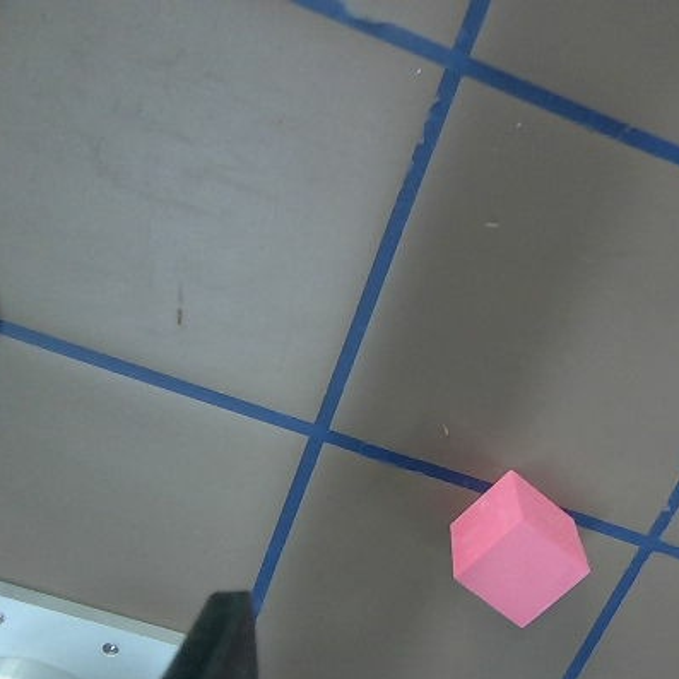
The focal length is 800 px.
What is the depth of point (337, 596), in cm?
56.1
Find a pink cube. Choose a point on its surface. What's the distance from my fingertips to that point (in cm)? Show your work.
Where the fingertips would meet: pixel (494, 602), depth ~ 15.9 cm
Pink cube: pixel (519, 555), depth ~ 48.0 cm
Forward = object depth - fingertip depth = 48.0 - 15.9 = 32.1 cm
Right of the fingertips ~ 3.8 cm
Down from the fingertips ~ 5.0 cm
Straight-line distance = sqrt(forward**2 + right**2 + down**2) = sqrt(32.1**2 + 3.8**2 + 5.0**2) = 32.7 cm
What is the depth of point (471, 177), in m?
0.447
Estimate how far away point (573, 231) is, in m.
0.461
